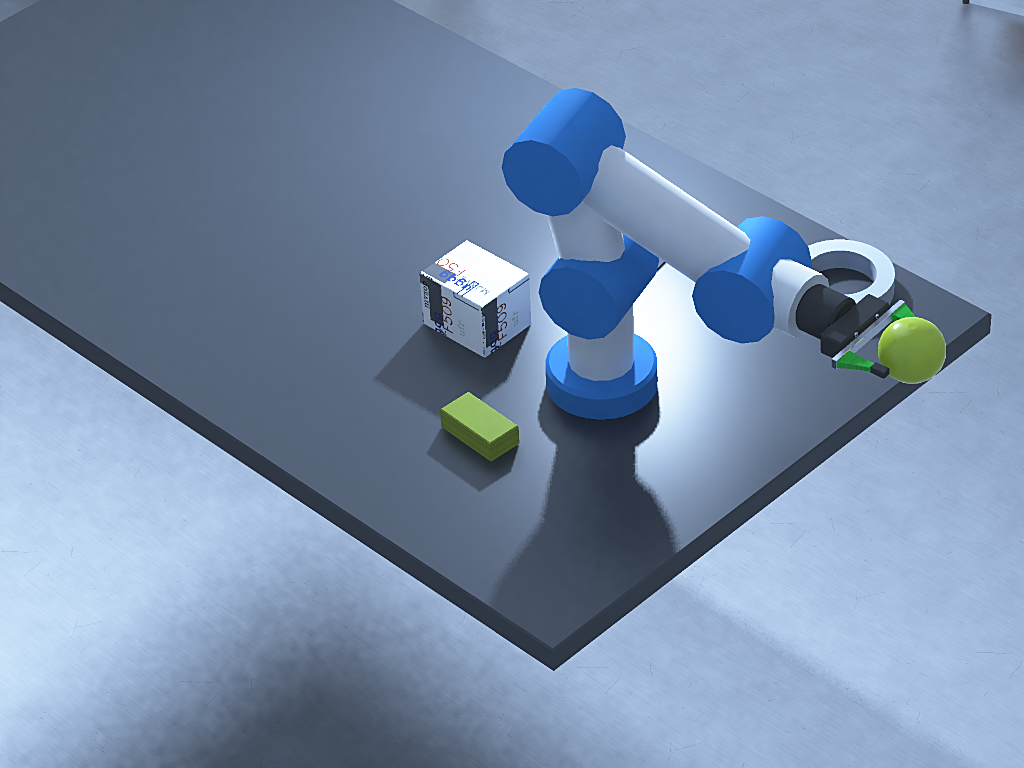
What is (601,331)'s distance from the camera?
3.09 m

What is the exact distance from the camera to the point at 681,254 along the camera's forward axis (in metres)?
3.04

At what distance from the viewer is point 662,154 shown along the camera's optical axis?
11.524ft

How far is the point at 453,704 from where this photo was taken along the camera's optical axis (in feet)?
12.16

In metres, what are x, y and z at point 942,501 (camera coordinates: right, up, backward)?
(0.549, -0.150, -3.945)

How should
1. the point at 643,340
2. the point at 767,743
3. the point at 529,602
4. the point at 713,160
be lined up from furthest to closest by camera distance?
the point at 713,160
the point at 767,743
the point at 643,340
the point at 529,602

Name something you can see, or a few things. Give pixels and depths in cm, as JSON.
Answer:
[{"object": "box", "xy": [475, 298], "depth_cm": 321.7}]

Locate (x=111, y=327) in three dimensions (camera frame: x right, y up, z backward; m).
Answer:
(-0.429, 0.061, -3.314)

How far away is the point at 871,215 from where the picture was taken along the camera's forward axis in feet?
14.45

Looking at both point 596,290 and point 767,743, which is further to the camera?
point 767,743

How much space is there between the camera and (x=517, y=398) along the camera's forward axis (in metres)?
3.20

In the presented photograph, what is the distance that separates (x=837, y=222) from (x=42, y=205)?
1.34m

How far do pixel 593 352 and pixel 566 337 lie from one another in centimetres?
8.5

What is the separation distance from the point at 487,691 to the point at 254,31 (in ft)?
2.77

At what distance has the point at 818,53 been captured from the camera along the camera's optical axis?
4.71m

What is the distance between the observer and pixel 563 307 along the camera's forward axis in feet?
10.16

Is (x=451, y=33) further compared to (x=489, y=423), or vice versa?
(x=451, y=33)

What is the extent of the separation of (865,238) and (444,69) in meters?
0.93
